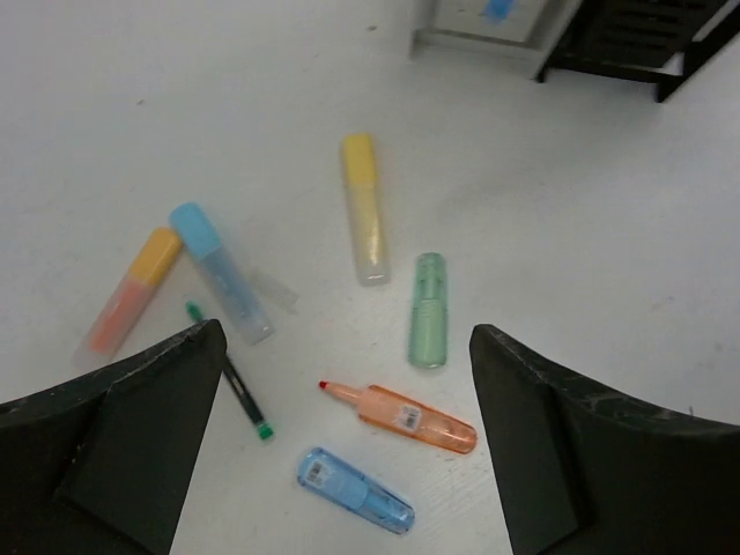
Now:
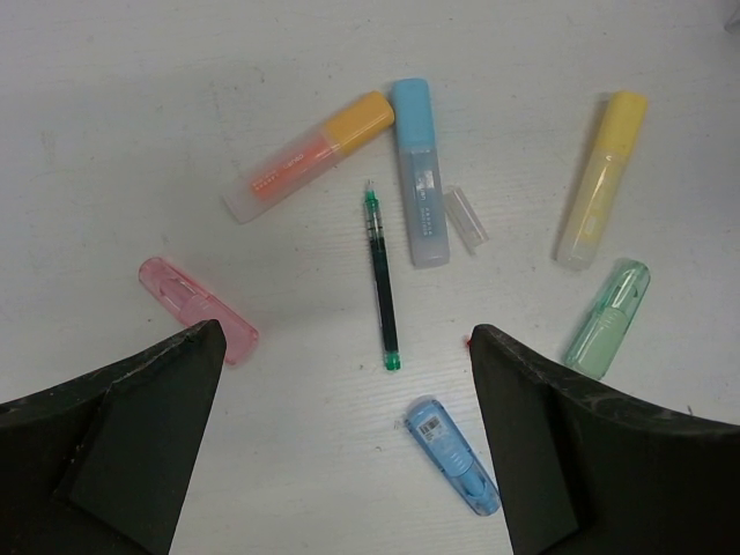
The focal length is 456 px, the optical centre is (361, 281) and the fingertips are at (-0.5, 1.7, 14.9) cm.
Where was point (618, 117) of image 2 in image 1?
[352, 156]
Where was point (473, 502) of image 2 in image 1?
[387, 523]
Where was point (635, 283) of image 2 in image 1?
[434, 271]
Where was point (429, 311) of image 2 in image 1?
[278, 375]
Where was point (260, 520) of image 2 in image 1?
out of view
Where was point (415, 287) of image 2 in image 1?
[258, 360]
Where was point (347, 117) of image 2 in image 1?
[142, 257]
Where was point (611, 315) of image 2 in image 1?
[429, 305]
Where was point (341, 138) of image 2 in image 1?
[146, 274]
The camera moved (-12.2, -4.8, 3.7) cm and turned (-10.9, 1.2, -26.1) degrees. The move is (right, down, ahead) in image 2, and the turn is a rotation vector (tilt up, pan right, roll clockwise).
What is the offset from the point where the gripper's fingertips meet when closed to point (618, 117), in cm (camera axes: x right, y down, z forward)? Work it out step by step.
Match in image 1: (352, 156)
Lens distortion: small
Without the rotation = (352, 156) rotated by (10.9, -1.2, 26.1) degrees = (422, 67)
Shift in x = 422 - 618 = -196 px
Pixels from centre = 422 - 361 = 61 px
Depth = (focal length * move right - pixels from centre * move ahead) / shift = (456 * (-12.2) - 61 * 3.7) / (-196) = (-5563.2 - 225.7) / (-196) = -5788.9 / (-196) = 29.5 cm
Right of the camera ≈ 16.8 cm
Down from the camera ≈ -10.8 cm
Offset = (right, down, depth) - fingertips = (16.8, -10.8, 29.5) - (-0.5, 1.7, 14.9) = (17.3, -12.5, 14.6) cm
Between the fingers? no
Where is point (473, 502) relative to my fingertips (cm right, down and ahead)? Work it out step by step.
Match in image 1: (387, 523)
Lens distortion: small
Without the rotation = (387, 523) rotated by (10.9, -1.2, 26.1) degrees = (294, 410)
Shift in x = 294 - 473 = -179 px
Pixels from centre = 294 - 361 = -67 px
Depth = (focal length * move right - pixels from centre * move ahead) / shift = (456 * (-12.2) - (-67) * 3.7) / (-179) = (-5563.2 - (-247.9)) / (-179) = -5315.3 / (-179) = 29.7 cm
Right of the camera = (x - centre x) * depth / focal length = (473 - 361) * 29.7 / 456 = 7.3 cm
Down from the camera = (y - centre y) * depth / focal length = (502 - 281) * 29.7 / 456 = 14.4 cm
Offset = (right, down, depth) - fingertips = (7.3, 14.4, 29.7) - (-0.5, 1.7, 14.9) = (7.8, 12.7, 14.8) cm
Between the fingers? no
